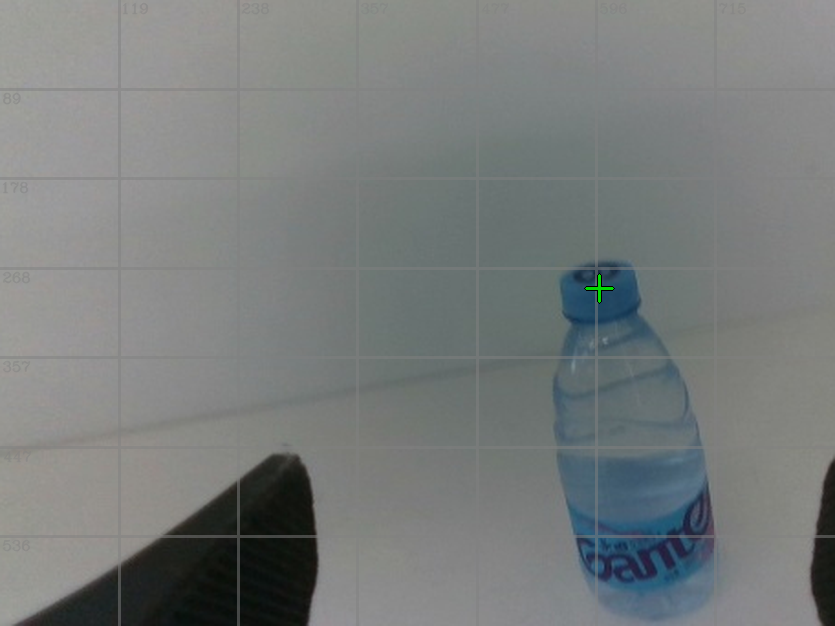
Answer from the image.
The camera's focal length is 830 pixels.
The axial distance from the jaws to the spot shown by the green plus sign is 20.4 cm.
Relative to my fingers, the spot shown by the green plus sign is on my right.
